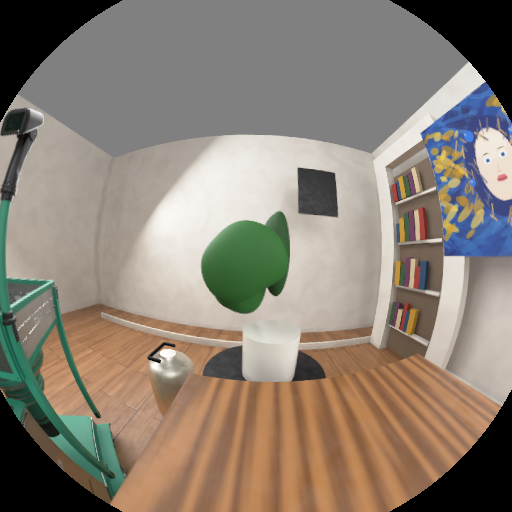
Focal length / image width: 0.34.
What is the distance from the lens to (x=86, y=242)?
2.215 m

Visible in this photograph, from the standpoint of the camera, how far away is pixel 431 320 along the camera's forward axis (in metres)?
0.988

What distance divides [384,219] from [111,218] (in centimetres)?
456.1

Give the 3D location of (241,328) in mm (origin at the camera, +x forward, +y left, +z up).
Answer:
(2456, 218, -1090)

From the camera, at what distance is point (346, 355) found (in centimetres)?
165.3

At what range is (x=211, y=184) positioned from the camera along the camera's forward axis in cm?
246.9

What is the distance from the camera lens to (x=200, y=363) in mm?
1510

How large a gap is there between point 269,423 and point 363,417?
162 mm

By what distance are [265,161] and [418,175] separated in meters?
2.156

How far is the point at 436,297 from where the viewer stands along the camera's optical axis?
3.216ft

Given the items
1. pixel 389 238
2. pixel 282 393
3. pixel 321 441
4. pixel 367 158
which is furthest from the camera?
pixel 367 158

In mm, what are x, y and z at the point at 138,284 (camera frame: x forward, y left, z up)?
(2495, 2023, -491)

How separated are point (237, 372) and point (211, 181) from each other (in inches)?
100.16

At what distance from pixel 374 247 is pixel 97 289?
17.509 ft

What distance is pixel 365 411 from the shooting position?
0.566ft

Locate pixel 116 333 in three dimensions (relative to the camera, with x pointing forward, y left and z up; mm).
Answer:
(1673, 1912, -1062)

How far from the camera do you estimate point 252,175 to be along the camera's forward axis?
8.057ft

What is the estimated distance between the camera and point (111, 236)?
2.512 meters

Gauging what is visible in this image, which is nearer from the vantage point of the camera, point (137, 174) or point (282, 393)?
point (282, 393)

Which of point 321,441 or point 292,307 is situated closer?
point 321,441

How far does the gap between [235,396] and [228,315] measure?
2.326 m

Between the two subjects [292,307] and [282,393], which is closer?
[282,393]

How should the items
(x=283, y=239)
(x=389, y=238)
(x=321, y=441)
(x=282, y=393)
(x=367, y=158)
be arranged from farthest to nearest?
1. (x=367, y=158)
2. (x=389, y=238)
3. (x=283, y=239)
4. (x=282, y=393)
5. (x=321, y=441)
